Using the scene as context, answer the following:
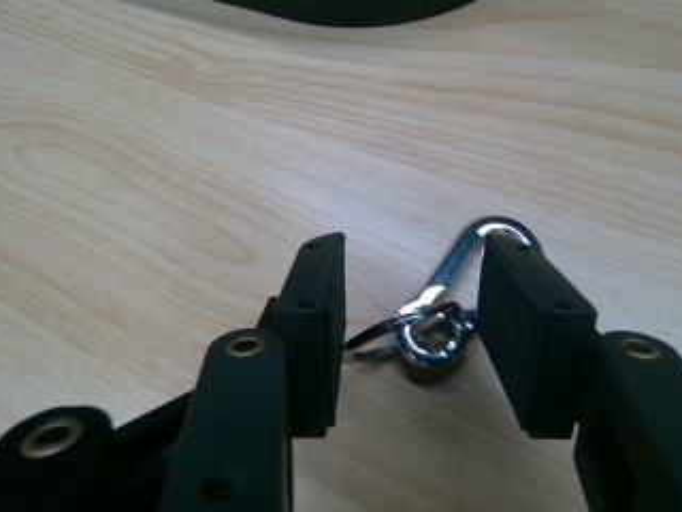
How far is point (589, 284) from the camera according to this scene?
0.388 feet

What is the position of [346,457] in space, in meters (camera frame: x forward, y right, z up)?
(0.110, 0.002, -0.048)

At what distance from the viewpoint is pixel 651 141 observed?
13.4cm

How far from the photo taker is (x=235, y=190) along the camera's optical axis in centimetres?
15.0

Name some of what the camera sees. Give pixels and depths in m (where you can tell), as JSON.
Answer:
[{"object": "small key ring", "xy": [433, 344]}, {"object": "silver snap clasp", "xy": [452, 265], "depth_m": 0.125}]

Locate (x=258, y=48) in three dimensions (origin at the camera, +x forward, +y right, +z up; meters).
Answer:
(0.178, -0.031, 0.079)

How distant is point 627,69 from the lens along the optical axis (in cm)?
14.7

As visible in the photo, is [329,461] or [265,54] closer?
[329,461]

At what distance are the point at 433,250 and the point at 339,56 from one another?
86 mm

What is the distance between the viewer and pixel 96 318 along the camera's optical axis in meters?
0.14

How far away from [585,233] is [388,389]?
0.07 metres

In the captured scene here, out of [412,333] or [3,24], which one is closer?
[412,333]

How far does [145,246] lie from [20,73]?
0.11 metres

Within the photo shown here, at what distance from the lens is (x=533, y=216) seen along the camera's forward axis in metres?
0.13

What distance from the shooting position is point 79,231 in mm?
152

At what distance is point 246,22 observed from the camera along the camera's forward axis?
7.33 inches

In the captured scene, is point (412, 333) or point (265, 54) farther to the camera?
point (265, 54)

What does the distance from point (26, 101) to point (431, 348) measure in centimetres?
17.8
